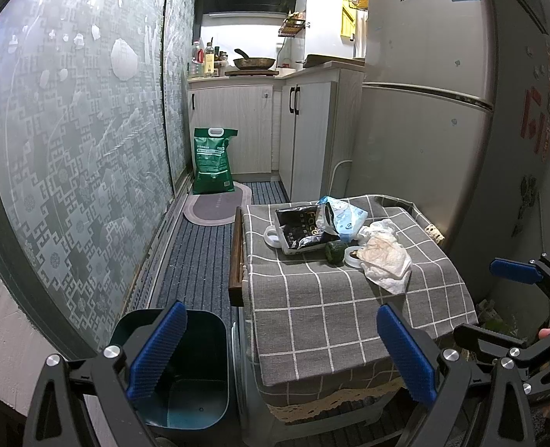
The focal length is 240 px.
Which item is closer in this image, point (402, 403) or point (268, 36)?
point (402, 403)

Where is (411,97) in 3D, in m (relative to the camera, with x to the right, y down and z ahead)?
(0.258, -0.244, 0.354)

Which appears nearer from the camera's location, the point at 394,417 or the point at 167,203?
the point at 394,417

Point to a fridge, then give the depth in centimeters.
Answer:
[429,113], 31.7 centimeters

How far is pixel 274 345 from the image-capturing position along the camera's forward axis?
19.0 centimetres

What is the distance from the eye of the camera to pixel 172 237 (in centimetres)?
102.6

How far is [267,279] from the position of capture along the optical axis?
22.7 cm

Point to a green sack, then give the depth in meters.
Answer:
(212,160), 1.415 meters

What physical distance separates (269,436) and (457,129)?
0.62m

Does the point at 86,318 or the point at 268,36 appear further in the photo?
the point at 268,36

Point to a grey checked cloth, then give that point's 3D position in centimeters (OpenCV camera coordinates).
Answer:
(320,300), at (4.4, 7.3, 21.7)

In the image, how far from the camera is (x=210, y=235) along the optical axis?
1.10m

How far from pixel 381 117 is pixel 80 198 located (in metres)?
0.70

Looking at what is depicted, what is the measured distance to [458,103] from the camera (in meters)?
0.25

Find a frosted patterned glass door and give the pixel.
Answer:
[68, 152]

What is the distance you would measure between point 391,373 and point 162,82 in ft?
3.98

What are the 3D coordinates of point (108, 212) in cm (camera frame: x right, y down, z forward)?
(-43.6, -3.4, 51.3)

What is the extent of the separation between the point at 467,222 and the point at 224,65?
1653 mm

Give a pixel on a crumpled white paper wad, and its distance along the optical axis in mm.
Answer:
[384, 255], 236 mm

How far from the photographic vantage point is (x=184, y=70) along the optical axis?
127.7cm

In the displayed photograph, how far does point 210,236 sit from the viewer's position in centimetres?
109.3

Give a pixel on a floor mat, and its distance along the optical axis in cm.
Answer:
[214,207], 133.4 cm

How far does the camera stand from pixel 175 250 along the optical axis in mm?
991
